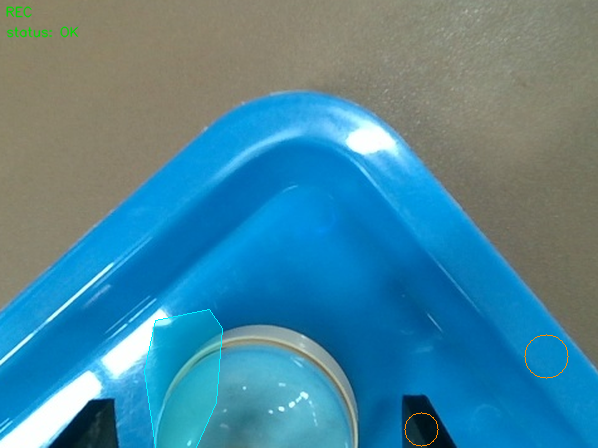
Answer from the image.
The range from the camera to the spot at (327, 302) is 16 cm.
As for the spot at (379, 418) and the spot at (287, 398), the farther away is the spot at (379, 418).
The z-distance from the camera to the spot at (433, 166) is 16 cm.
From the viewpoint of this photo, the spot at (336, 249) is 16 cm away.
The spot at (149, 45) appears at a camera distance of 17 cm.
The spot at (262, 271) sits 16 cm from the camera.
